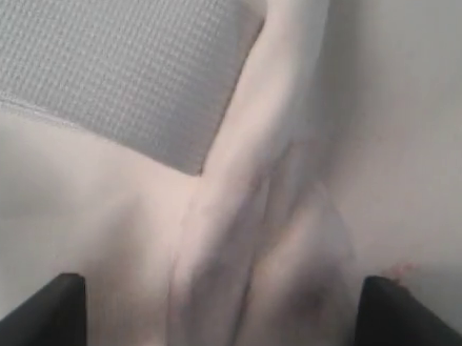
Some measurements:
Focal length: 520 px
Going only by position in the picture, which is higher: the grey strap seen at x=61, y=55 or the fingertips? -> In the picture, the grey strap seen at x=61, y=55 appears higher than the fingertips.
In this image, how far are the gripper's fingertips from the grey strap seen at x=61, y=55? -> It measures 6.6 centimetres.
